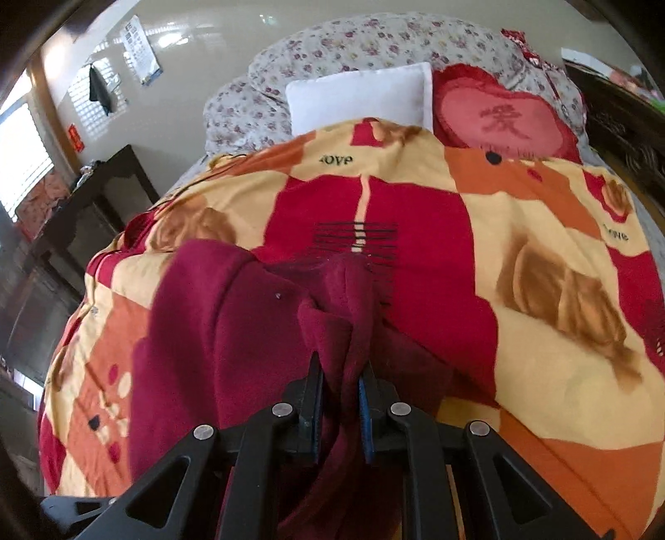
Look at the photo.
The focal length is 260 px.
The spot at pixel x=421, y=123 sits 510 mm from the camera.
The spot at pixel x=374, y=81 sits 479 mm from the camera.
The spot at pixel x=299, y=439 sits 66 mm from the camera.
The spot at pixel x=525, y=425 sits 124 mm from the camera.
The spot at pixel x=363, y=167 sits 327 mm from the camera.
The spot at pixel x=542, y=353 sits 139 mm from the camera.
From the viewpoint of this photo, the spot at pixel x=249, y=319 is 124 mm away.
